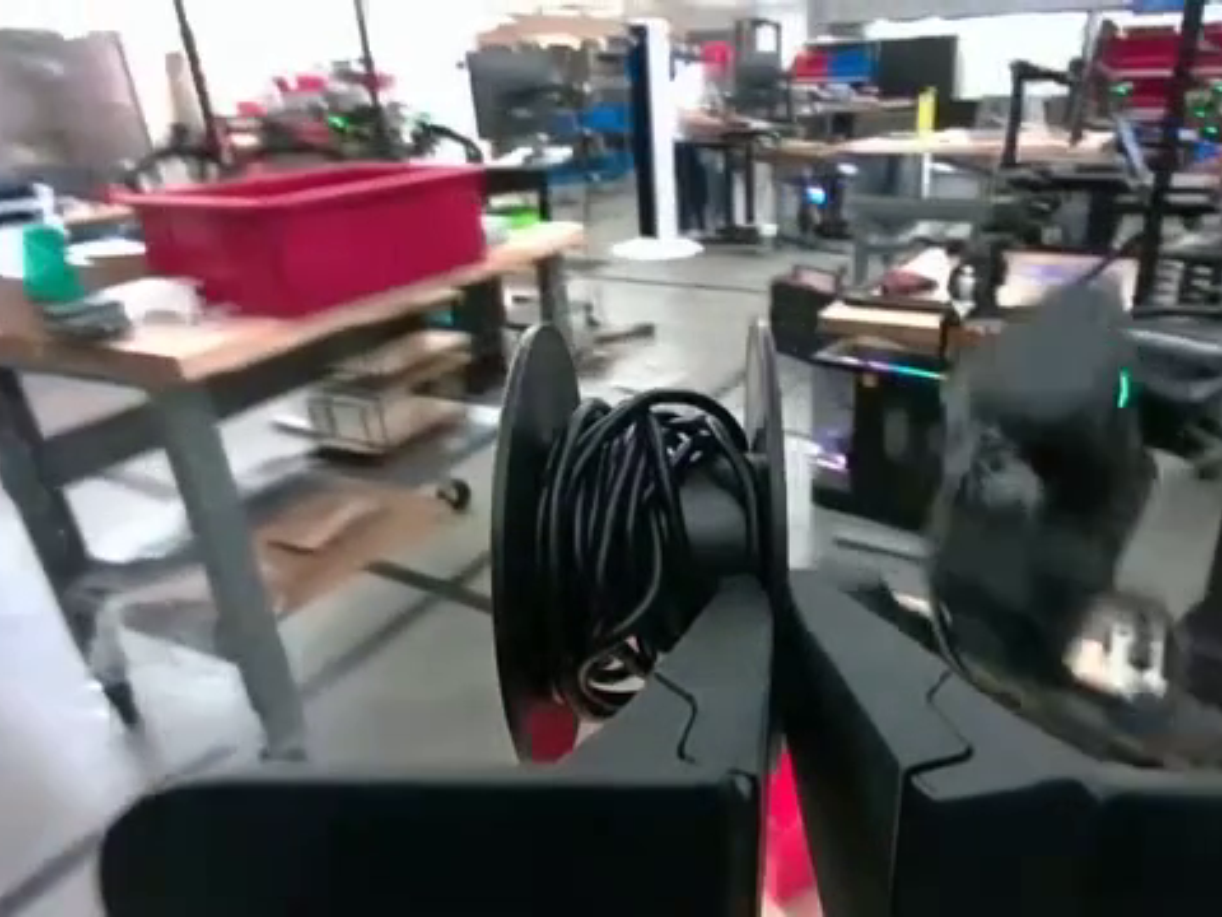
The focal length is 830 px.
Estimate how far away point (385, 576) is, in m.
2.48
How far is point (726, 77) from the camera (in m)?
5.68
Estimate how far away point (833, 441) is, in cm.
273.5
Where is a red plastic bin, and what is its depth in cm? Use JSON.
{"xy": [296, 243], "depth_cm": 140.5}
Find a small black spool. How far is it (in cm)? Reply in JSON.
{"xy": [546, 398], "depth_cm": 12.6}
